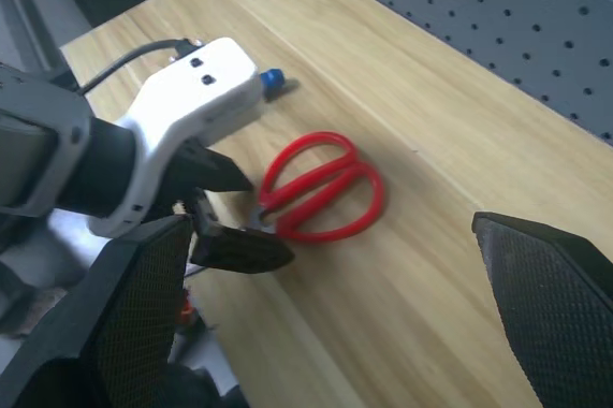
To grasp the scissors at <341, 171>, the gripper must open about 9.2 centimeters.
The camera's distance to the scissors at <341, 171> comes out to 31.3 centimeters.
